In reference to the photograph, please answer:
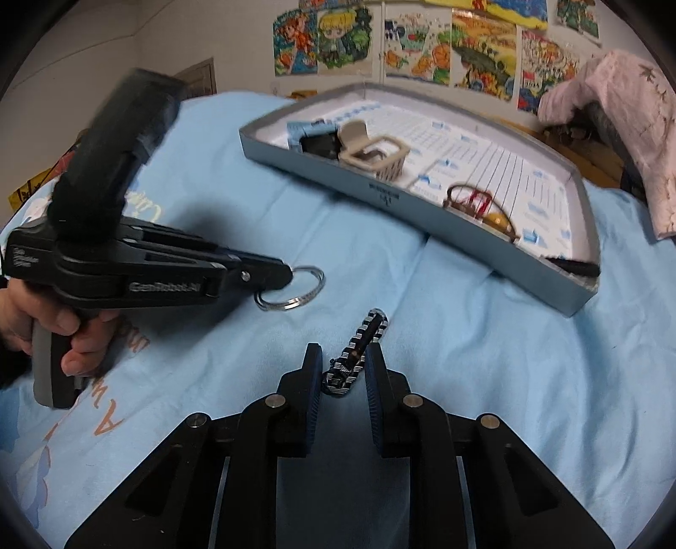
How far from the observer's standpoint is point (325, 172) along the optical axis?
0.19 metres

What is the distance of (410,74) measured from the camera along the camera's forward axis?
0.75m

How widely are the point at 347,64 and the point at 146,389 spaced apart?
1.22 metres

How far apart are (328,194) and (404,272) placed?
10.1 centimetres

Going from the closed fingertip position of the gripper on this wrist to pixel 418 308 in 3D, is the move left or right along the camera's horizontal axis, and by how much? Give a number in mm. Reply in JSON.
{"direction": "right", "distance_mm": 40}

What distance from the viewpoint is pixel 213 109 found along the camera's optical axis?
287 mm

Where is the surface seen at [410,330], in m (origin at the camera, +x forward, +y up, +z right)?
(0.122, -0.022, 0.034)

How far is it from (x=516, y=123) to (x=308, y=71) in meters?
0.92

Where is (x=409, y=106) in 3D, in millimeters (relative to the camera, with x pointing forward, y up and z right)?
(315, 270, 104)

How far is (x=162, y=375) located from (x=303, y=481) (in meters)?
0.08

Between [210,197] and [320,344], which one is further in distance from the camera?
[210,197]

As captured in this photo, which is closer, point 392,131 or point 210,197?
point 210,197

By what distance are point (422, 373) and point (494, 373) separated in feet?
0.12

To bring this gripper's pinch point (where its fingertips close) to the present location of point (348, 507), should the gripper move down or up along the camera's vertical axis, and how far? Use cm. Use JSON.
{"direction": "down", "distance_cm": 4.2}

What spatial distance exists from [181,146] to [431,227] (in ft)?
1.01

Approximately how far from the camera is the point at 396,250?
164 millimetres

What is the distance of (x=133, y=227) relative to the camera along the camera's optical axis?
11.3cm

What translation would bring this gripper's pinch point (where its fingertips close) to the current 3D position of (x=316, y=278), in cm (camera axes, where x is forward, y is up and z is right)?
(2.2, 4.0, -1.5)

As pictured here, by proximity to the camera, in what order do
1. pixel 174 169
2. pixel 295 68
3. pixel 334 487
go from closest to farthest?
pixel 334 487
pixel 174 169
pixel 295 68

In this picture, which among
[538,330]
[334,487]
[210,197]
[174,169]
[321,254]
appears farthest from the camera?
[174,169]

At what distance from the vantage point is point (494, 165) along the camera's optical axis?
232mm

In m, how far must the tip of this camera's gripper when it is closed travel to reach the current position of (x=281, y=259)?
0.07

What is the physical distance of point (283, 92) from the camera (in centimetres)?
100.2

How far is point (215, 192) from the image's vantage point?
0.22m

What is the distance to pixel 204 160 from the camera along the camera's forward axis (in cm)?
24.6

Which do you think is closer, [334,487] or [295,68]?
[334,487]

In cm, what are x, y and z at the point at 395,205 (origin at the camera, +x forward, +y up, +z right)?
(17.4, 5.5, 3.9)
